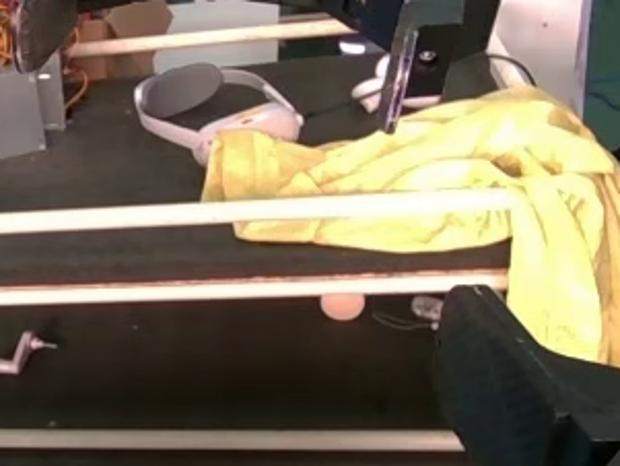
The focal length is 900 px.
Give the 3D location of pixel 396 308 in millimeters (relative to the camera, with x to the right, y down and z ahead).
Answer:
(148, 140, 1729)

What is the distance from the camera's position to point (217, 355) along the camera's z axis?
1651mm

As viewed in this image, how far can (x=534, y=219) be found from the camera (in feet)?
3.734

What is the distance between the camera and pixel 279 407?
1539 mm

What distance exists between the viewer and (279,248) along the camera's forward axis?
1225 millimetres

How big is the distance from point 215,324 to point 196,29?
0.620 metres

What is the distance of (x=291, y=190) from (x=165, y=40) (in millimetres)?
623

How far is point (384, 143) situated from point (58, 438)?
0.727 metres

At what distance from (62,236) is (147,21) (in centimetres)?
74.2

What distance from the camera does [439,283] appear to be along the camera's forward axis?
1200 millimetres

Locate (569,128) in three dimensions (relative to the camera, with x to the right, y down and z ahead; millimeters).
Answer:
(312, -129, 1235)

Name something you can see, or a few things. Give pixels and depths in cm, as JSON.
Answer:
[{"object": "side cart", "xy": [128, 211], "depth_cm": 122.0}]

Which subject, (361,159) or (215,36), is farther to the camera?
(215,36)

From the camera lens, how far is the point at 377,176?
48.62 inches

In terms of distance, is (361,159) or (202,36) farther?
(202,36)

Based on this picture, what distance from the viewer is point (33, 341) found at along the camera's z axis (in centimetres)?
169.3

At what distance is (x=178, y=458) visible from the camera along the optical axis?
4.845 ft
